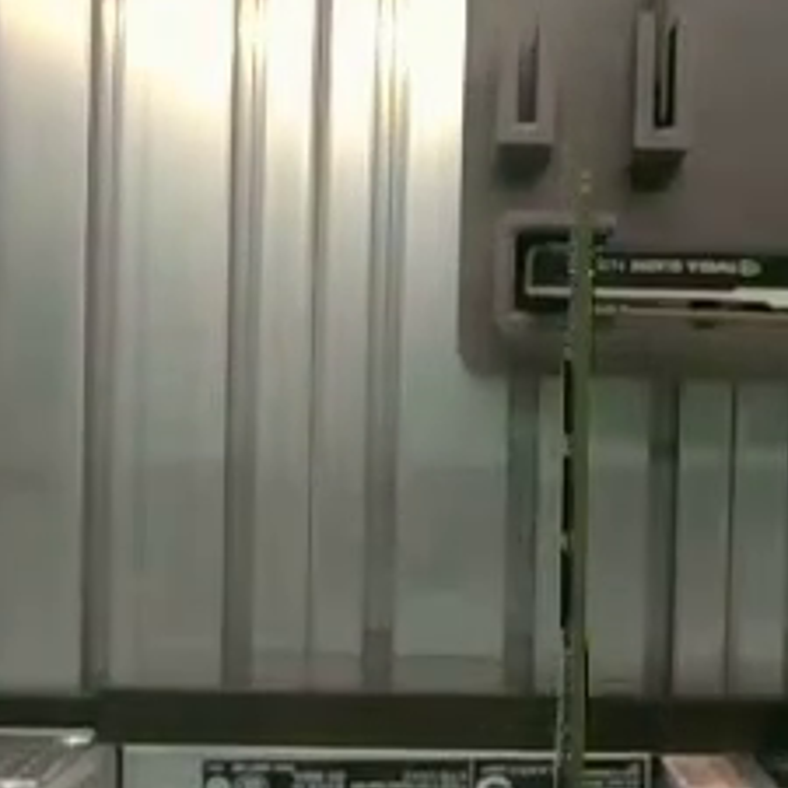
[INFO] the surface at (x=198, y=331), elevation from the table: 0 centimetres.
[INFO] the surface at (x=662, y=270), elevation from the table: 8 centimetres.
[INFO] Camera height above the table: 39 centimetres.
